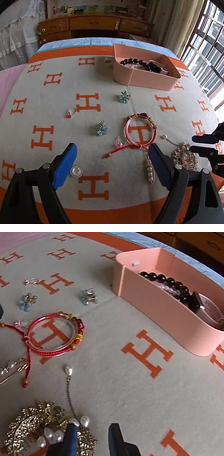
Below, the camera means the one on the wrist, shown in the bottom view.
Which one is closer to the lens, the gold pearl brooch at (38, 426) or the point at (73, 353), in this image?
gold pearl brooch at (38, 426)

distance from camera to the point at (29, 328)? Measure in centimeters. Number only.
18.9

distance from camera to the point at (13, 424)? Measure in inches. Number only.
4.9

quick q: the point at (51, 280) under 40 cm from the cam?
Yes

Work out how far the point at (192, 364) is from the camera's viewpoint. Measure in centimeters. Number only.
19.3

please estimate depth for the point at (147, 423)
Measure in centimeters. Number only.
14.4

